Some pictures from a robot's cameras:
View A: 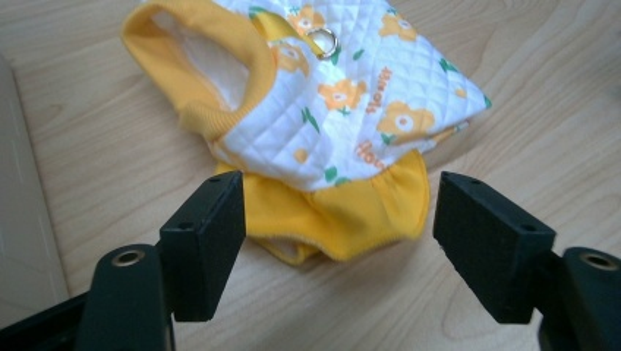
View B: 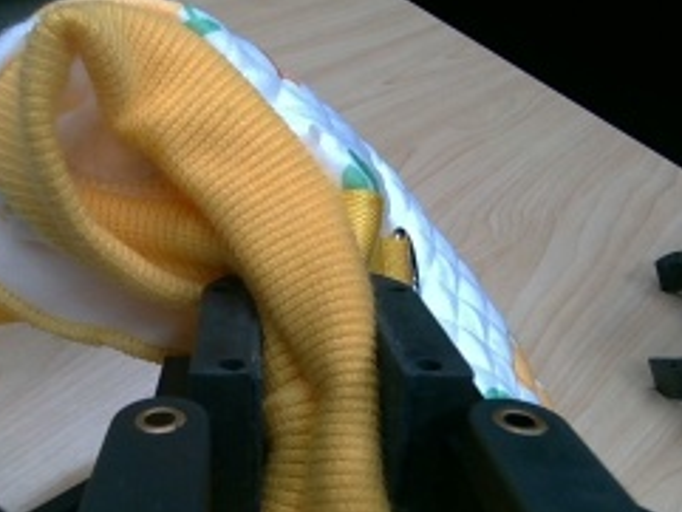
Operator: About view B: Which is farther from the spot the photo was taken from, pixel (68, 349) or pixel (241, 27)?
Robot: pixel (241, 27)
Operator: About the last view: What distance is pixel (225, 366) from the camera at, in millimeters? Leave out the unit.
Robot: 75
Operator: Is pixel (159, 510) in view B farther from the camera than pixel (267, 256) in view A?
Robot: no
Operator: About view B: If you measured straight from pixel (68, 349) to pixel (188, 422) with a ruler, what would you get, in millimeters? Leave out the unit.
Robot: 226
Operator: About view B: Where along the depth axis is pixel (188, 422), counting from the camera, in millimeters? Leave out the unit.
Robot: 65
